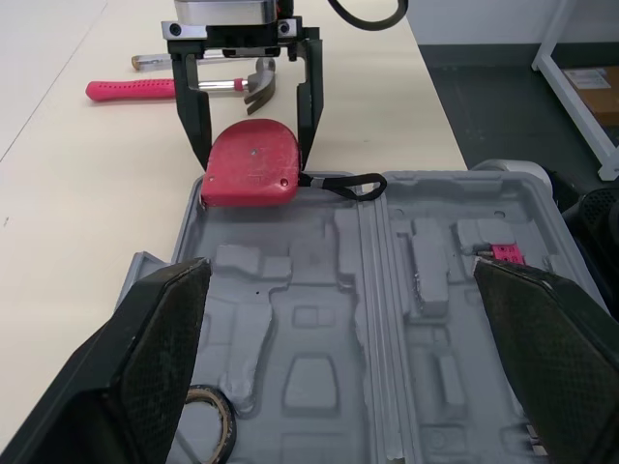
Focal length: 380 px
Query: Estimate the distance from the camera to the surface at <170, 330>. Answer in m. Roughly is fine. Reply in plain English.
Result: The image puts the surface at <170, 330> at a depth of 0.07 m.
Query: Estimate the distance from the camera to the red tape measure located at <250, 166>. Answer in m. Roughly is fine. Reply in plain English.
Result: The image puts the red tape measure located at <250, 166> at a depth of 0.23 m.
Query: Estimate the distance from the camera to the surface at <406, 75>. Answer in m. Roughly is fine. Reply in plain English.
Result: The image puts the surface at <406, 75> at a depth of 0.37 m.
Query: Estimate the distance from the camera to the surface at <417, 113>. Answer in m. Roughly is fine. Reply in plain English.
Result: The image puts the surface at <417, 113> at a depth of 0.34 m.
Query: Estimate the distance from the camera to the surface at <335, 332>. Answer in m. Roughly is fine. Reply in plain English.
Result: The image puts the surface at <335, 332> at a depth of 0.21 m.
Query: Estimate the distance from the camera to the surface at <221, 418>. Answer in m. Roughly is fine. Reply in plain English.
Result: The image puts the surface at <221, 418> at a depth of 0.18 m.
Query: If I'm looking through this camera, how far away is the surface at <162, 287>? Answer in m. Roughly is fine. Reply in plain English.
Result: The surface at <162, 287> sits 0.07 m from the camera.
Query: how far away is the surface at <170, 211> from the camera in this shot
Answer in m. Roughly is fine. Reply in plain English.
Result: From the viewpoint of this photo, the surface at <170, 211> is 0.27 m away.
